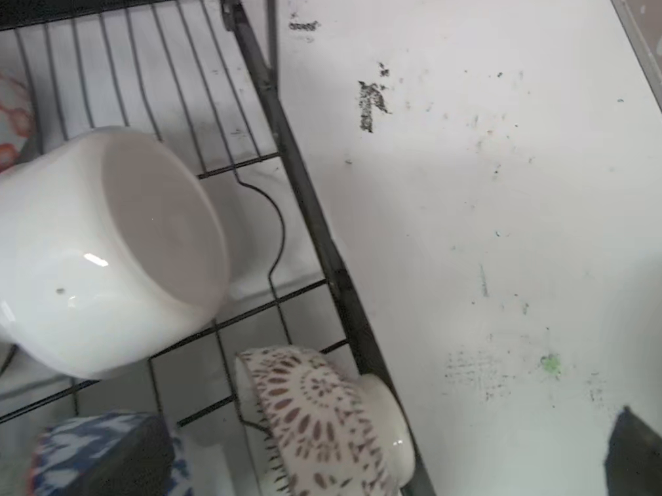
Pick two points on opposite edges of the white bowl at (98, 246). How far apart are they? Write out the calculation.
Real span ~ 9.3 cm
Opposite edges: (48, 153), (144, 358)
Span in pixels = sqrt((144 - 48)**2 + (358 - 153)**2) = 226 px
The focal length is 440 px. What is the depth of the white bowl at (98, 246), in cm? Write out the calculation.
Depth = focal length * real span / span in pixels = 440 * 9.3 / 226 = 18.1 cm
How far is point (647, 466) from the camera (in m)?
0.08
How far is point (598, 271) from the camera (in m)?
0.34
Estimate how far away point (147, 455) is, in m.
0.09
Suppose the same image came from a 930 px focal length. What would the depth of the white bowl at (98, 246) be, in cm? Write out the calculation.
Depth = focal length * real span / span in pixels = 930 * 9.3 / 226 = 38.3 cm
